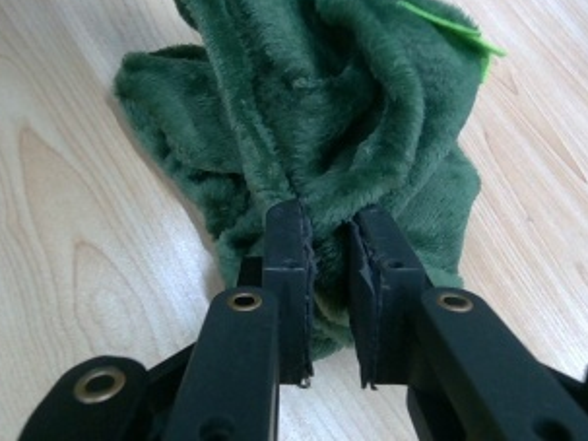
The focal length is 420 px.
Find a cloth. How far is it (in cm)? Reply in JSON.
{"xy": [315, 92], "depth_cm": 10.9}
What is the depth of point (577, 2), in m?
0.358
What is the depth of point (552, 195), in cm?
25.1
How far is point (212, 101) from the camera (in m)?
0.172
